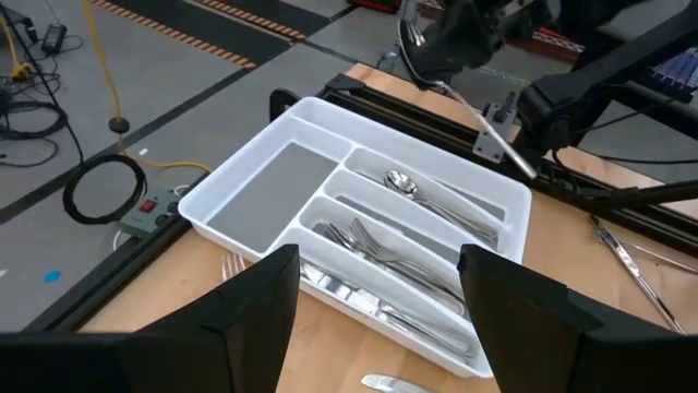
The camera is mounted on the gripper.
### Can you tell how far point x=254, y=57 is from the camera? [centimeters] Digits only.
240.6

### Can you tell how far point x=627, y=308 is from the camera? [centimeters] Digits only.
46.1

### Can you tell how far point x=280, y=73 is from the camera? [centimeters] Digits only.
232.0

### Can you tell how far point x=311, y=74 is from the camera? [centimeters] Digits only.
236.6

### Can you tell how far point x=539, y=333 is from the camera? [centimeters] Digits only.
6.9

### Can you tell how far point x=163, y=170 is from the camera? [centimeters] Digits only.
162.3

